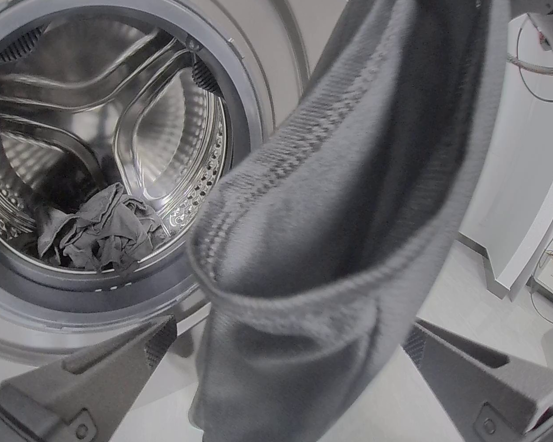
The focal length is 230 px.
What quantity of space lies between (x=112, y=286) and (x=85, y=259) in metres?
0.051

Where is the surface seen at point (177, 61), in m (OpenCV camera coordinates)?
(-0.196, -0.309, 0.364)

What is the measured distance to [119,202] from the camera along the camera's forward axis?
29.2cm

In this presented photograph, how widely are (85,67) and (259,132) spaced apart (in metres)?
0.329

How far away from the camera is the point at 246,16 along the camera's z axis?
5.91 inches

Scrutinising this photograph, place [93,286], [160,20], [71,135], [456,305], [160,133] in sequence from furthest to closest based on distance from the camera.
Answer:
[456,305], [160,133], [71,135], [93,286], [160,20]

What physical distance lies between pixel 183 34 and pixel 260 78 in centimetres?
8.6

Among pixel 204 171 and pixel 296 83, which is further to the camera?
pixel 204 171

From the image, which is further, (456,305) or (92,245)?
(456,305)

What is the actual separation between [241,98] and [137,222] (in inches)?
8.99

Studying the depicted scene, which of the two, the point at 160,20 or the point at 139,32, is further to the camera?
the point at 139,32

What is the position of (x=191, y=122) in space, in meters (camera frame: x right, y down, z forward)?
(-0.197, -0.224, 0.480)

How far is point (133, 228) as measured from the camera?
0.292 metres

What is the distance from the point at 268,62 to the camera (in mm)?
191

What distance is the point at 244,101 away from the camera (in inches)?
7.72

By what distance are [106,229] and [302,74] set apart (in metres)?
0.319

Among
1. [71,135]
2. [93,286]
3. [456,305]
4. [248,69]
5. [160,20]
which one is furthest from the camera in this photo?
[456,305]

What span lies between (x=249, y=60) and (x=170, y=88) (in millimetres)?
308

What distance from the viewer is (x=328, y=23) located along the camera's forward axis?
0.637 feet

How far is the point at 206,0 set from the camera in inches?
4.89

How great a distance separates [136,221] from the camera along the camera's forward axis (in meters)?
0.297

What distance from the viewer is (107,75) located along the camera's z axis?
0.286m

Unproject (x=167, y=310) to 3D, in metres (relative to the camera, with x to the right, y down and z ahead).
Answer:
(-0.141, 0.118, 0.273)
